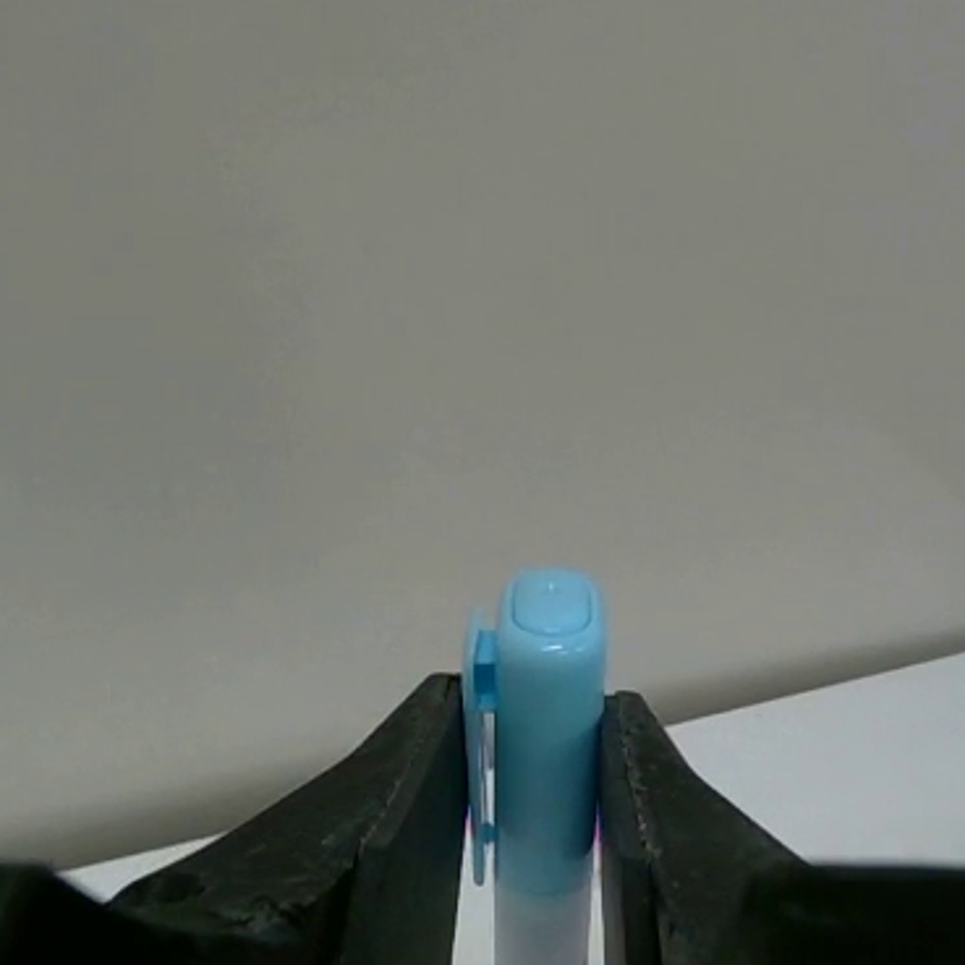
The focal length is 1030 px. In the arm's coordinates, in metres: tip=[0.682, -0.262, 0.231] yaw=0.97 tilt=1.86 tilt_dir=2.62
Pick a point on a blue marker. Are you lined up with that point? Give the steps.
Blue marker: pixel (534, 673)
Spot straight below the gripper: (531, 712)
Offset right in the image ≈ -0.004 m
Offset up in the image ≈ -0.016 m (measured parallel to the ground, though from here the point appears above the landing spot)
Image right, in the arm's axes = (cos(yaw), sin(yaw)) = (cos(0.97), sin(0.97)) = (0.565, 0.825)
Image up, in the arm's axes = (-sin(yaw), cos(yaw)) = (-0.825, 0.565)
Move = offset right × image right + offset up × image up = -0.004 × (0.565, 0.825) + (-0.016) × (-0.825, 0.565) = (0.011, -0.012) m
Target = tip + move = (0.682, -0.262) + (0.011, -0.012) = (0.693, -0.274) m
Distance to move = √(0.011² + (-0.012)²) = 0.016 m
Lined up (within 0.02 m)? 0.016 < 0.02, so yes
